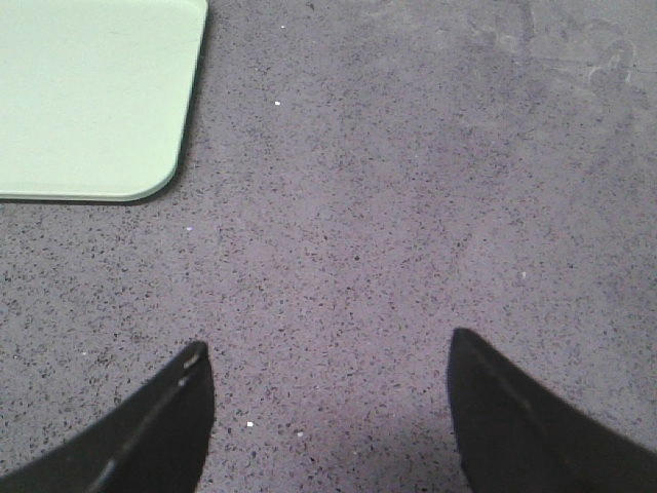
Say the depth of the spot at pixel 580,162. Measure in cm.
Roughly 40.9 cm from the viewpoint.
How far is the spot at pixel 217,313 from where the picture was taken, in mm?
I'd estimate 313 mm.
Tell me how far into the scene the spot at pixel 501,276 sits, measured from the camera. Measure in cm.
The camera is 34.2 cm from the spot at pixel 501,276.
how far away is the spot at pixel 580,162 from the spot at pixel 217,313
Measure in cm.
30.7 cm or so.
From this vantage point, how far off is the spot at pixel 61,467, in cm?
That's 6.8 cm.
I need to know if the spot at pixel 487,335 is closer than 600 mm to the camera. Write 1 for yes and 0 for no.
1
